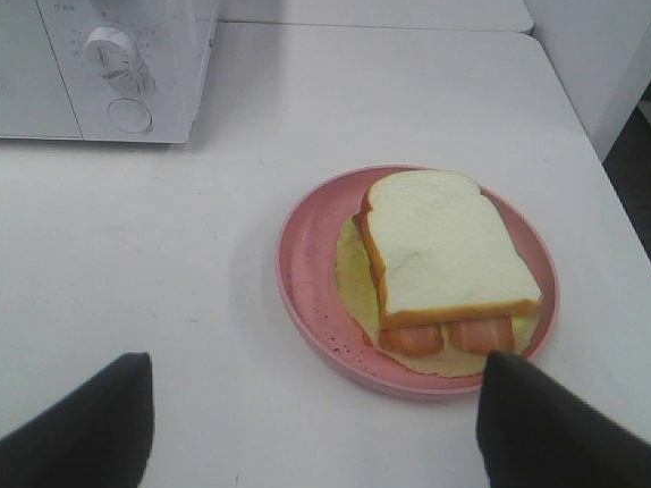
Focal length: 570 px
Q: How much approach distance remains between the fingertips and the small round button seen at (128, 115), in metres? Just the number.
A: 0.398
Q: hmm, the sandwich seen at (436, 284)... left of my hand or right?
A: right
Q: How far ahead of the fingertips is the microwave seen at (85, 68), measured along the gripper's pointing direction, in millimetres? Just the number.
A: 377
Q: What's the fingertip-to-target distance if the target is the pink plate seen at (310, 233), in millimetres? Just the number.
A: 337
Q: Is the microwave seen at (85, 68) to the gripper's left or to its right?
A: left
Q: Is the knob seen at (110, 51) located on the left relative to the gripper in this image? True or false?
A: True.
